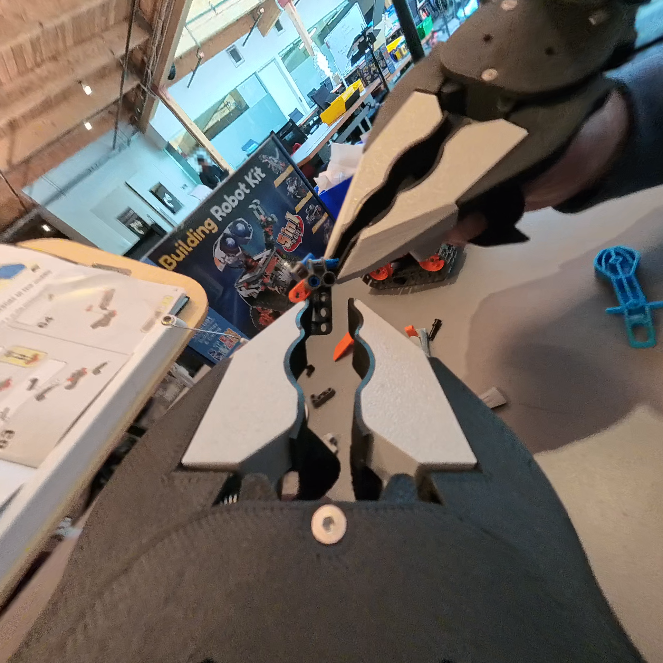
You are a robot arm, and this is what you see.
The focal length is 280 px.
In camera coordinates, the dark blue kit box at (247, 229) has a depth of 407 mm.
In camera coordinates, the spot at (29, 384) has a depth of 220 mm.
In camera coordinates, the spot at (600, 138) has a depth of 140 mm.
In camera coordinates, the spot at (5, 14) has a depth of 2893 mm.
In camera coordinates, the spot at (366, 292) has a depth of 424 mm.
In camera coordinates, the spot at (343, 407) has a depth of 308 mm.
